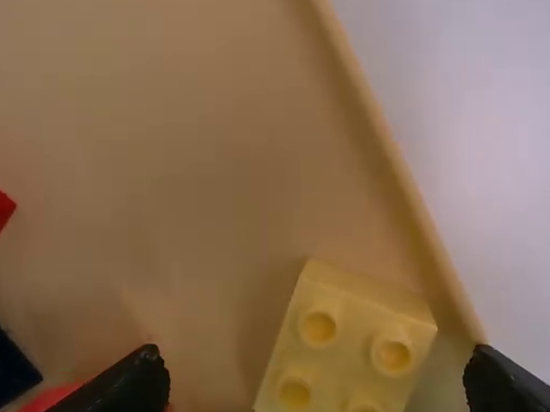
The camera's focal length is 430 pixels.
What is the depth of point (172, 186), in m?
0.112
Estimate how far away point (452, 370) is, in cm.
10.8
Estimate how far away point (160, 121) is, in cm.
11.0
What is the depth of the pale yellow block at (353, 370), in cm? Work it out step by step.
True size ≈ 3.1 cm
Opposite edges: (275, 342), (411, 391)
Size in the image = √((411 - 275)² + (391 - 342)²) = 145 px
Distance from the camera = focal length · true size / size in the image = 430 · 3.1 / 145 = 9.2 cm
